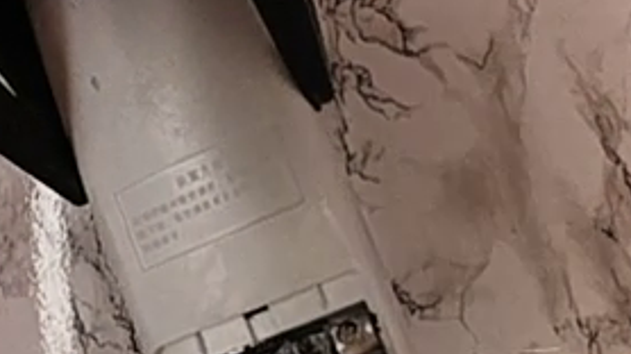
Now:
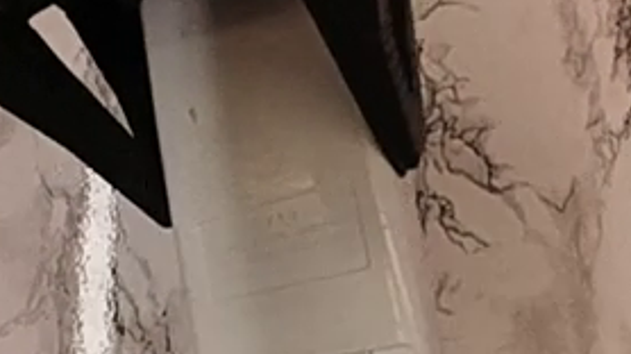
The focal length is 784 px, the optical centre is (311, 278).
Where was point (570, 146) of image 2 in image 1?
[485, 3]
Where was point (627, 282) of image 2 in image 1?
[557, 133]
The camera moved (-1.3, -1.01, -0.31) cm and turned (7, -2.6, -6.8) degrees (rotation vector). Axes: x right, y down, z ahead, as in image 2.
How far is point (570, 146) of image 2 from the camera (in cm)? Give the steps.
In image 1: (485, 3)
Lens distortion: too large to triangulate
Estimated depth: about 31.6 cm
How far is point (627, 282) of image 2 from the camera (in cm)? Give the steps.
In image 1: (557, 133)
Lens distortion: too large to triangulate
Estimated depth: about 29.9 cm
